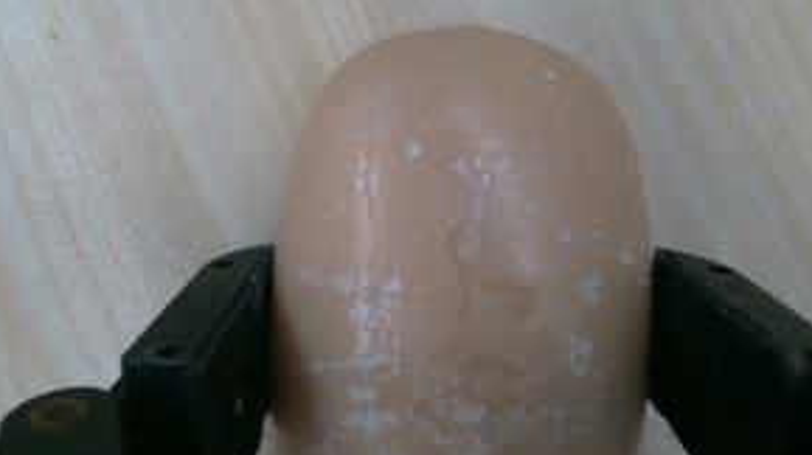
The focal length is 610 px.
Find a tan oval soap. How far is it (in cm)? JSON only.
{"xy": [462, 273], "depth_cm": 7.2}
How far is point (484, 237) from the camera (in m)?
0.072
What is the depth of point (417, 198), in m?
0.073
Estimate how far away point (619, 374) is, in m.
0.077
